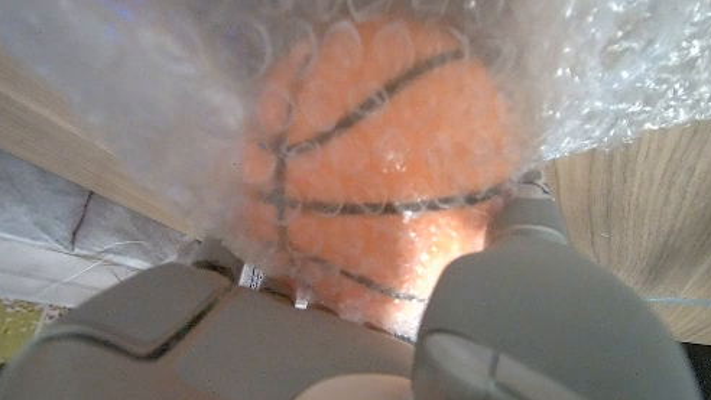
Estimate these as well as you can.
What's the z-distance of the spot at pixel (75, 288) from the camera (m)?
0.392 meters
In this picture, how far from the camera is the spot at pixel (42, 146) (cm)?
22.0 centimeters
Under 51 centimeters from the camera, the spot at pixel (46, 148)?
yes
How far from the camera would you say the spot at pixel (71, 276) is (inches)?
15.4 inches
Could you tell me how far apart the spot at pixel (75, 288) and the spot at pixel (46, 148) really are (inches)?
10.5 inches
